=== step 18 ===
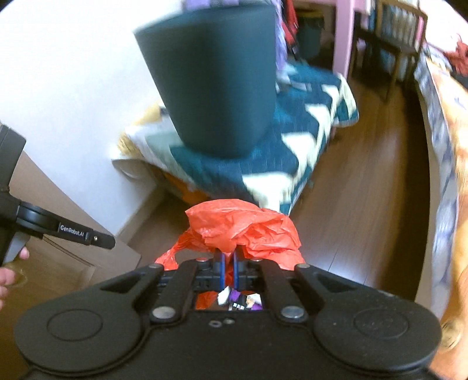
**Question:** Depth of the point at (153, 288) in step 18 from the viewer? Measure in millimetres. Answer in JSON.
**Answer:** {"value_mm": 77}

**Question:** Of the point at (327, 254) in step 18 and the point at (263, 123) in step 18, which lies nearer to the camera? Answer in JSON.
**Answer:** {"value": "point at (263, 123) in step 18"}

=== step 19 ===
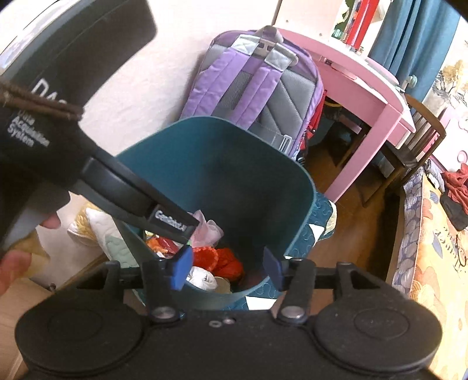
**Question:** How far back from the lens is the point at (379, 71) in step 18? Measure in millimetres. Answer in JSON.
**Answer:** {"value_mm": 1270}

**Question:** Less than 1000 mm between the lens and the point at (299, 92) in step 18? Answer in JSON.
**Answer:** {"value": true}

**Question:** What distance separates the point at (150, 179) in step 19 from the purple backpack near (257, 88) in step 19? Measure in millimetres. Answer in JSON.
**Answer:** {"value_mm": 280}

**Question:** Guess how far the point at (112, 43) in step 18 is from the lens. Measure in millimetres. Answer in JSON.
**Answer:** {"value_mm": 416}

